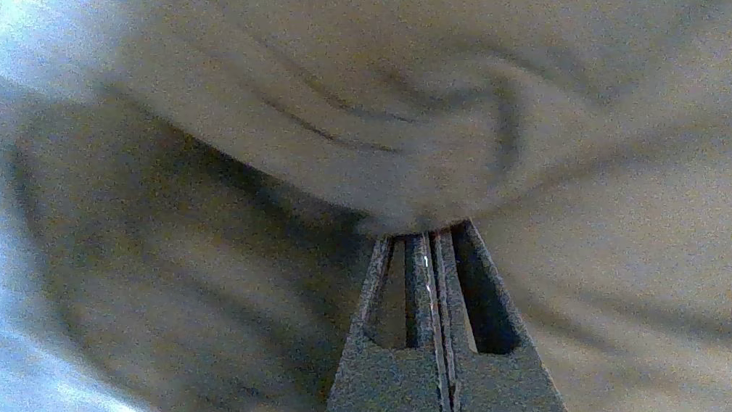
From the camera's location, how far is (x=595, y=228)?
0.136m

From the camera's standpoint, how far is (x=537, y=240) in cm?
13.6

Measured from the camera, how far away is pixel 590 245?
0.136 meters

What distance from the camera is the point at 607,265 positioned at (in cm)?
13.6

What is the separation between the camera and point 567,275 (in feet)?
0.446

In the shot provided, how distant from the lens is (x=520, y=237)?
0.136m

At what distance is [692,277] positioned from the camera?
0.137 m

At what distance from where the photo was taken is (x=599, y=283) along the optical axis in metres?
0.135

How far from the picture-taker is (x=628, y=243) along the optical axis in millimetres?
136
